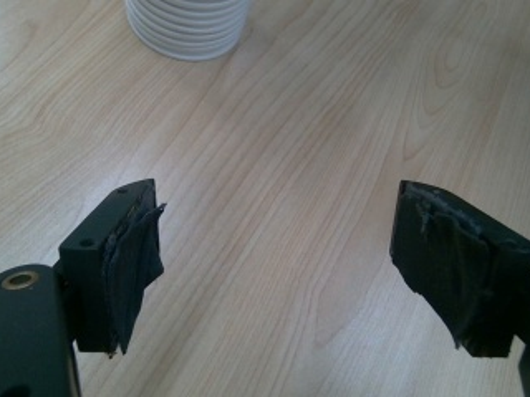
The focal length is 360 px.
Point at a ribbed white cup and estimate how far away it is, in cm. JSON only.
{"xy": [189, 28], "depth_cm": 19.5}
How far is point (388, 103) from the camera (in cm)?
23.9
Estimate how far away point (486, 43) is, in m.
0.29
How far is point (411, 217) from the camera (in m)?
0.09
